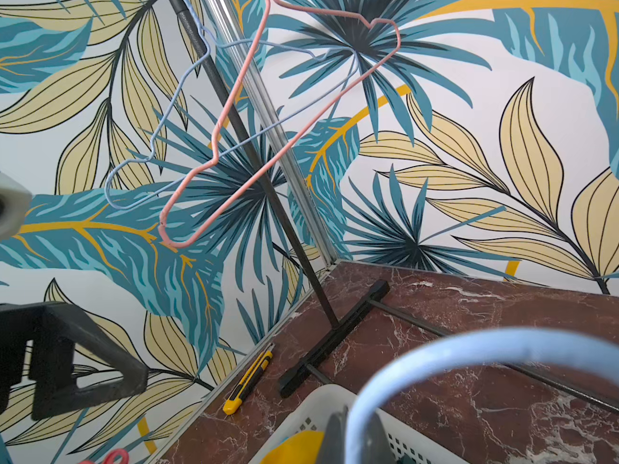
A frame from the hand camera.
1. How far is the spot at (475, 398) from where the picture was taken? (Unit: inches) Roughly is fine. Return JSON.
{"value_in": 17}
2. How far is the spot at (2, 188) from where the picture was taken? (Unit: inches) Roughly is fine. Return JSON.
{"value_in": 7}
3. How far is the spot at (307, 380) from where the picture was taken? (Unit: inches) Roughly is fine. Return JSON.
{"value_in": 24}
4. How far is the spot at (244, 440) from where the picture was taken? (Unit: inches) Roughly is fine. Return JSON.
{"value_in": 22}
